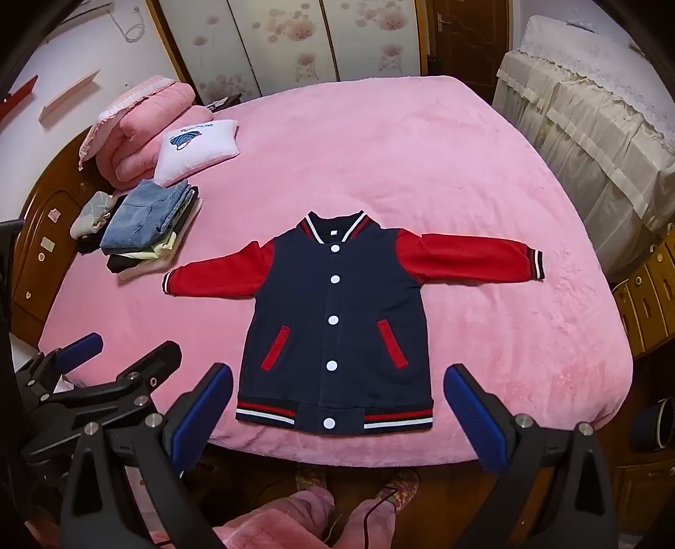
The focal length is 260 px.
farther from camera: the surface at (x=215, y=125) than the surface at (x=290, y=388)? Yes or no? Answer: yes
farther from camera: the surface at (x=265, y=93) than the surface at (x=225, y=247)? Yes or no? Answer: yes
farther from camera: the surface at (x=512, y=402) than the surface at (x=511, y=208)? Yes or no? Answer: no
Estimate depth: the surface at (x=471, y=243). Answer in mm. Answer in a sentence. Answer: That's 462 mm.
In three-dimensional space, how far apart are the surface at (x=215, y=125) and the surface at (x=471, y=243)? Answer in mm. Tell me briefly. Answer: Roughly 1138 mm.
